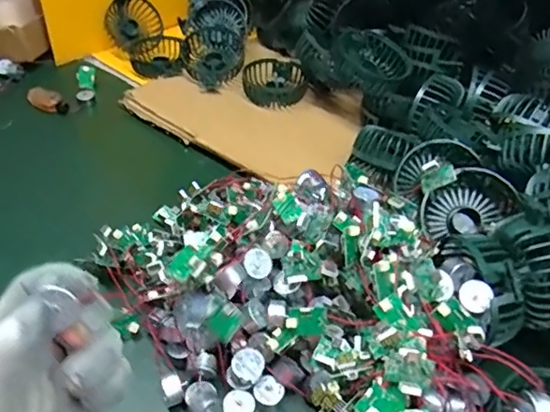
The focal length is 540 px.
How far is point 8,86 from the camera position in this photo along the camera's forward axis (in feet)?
2.50

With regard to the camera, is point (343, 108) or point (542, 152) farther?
point (343, 108)

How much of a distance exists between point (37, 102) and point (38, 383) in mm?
568

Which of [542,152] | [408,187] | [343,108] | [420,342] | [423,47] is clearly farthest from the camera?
[343,108]

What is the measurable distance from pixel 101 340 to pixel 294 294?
7.31 inches

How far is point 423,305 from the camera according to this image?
386mm

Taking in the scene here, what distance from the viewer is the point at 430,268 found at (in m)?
0.39

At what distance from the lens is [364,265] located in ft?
1.31

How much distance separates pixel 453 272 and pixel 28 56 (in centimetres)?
72.2

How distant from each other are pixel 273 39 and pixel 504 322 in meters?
0.60

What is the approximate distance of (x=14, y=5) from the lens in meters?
0.91

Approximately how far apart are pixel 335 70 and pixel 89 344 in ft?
1.74

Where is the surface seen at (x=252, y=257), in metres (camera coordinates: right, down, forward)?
(-0.017, 0.040, 0.413)

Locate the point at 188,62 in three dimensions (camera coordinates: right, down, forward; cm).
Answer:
(-12.8, -21.4, 79.8)

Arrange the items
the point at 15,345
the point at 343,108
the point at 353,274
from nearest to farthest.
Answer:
1. the point at 15,345
2. the point at 353,274
3. the point at 343,108

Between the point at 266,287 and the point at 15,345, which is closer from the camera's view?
the point at 15,345

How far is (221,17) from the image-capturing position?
0.83m

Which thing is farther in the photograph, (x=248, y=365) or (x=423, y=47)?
(x=423, y=47)

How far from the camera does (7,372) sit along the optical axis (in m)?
0.23

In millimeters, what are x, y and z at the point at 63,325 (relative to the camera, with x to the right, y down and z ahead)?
(-99, 56, 252)

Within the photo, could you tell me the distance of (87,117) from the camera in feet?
2.43

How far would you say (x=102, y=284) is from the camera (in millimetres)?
488
